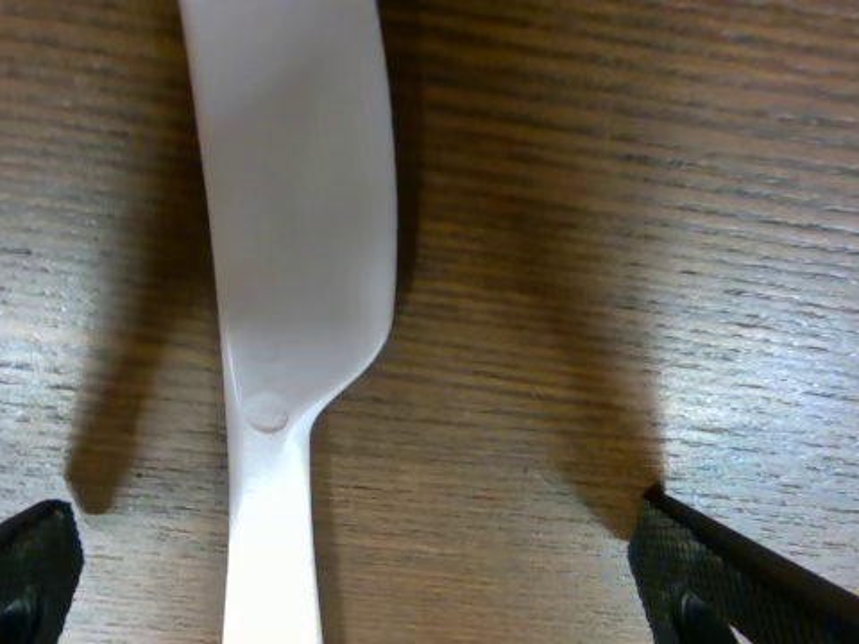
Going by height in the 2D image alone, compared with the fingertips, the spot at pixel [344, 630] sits lower.
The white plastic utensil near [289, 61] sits 0.070 m from the gripper's fingertips.
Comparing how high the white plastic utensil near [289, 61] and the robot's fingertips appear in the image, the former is higher.
